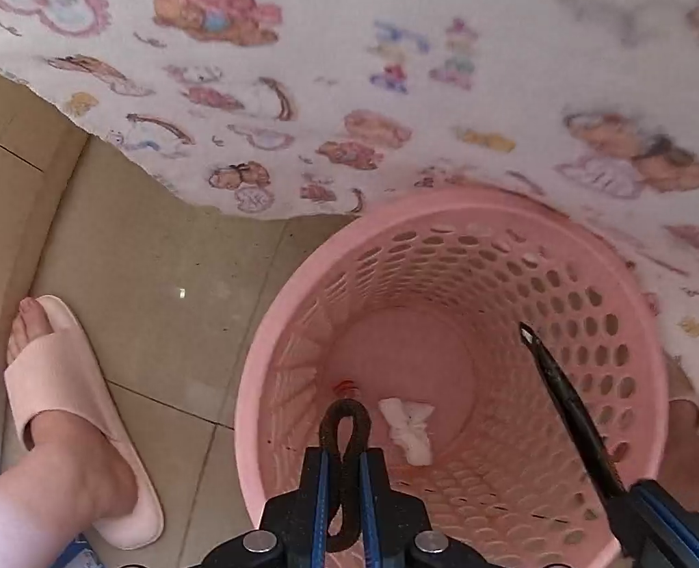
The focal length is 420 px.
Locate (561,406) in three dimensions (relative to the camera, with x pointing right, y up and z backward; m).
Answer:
(0.079, -0.043, -0.137)

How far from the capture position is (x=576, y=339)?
0.258 metres

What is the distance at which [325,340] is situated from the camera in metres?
0.339

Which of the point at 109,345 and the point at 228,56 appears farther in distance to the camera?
the point at 109,345

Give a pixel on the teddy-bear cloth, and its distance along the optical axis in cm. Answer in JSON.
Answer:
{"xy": [410, 66], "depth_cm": 8.5}

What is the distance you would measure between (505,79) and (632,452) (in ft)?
0.795

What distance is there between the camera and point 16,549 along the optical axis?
0.583 feet

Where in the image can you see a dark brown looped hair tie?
(345, 436)

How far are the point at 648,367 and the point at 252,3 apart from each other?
258 millimetres

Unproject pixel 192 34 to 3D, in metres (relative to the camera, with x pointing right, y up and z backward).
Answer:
(-0.038, 0.065, -0.089)

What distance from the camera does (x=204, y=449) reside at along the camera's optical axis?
37.3 cm

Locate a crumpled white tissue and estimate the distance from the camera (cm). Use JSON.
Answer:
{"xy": [410, 429], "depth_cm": 38.0}

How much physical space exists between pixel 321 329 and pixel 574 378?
187mm

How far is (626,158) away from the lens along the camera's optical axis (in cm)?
8.3

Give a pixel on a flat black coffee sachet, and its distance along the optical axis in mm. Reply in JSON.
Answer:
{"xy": [570, 402], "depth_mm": 134}

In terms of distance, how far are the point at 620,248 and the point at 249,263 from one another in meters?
0.313

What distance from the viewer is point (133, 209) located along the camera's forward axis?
388 mm

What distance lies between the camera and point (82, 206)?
382 millimetres

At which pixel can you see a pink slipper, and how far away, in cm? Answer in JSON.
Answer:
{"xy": [68, 402], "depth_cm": 30.0}

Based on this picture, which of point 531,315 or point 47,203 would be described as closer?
point 531,315

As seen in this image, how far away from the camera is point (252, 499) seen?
0.547 ft

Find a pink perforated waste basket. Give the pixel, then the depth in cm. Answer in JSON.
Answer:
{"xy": [635, 388], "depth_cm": 21.2}

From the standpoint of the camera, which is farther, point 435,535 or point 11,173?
point 11,173
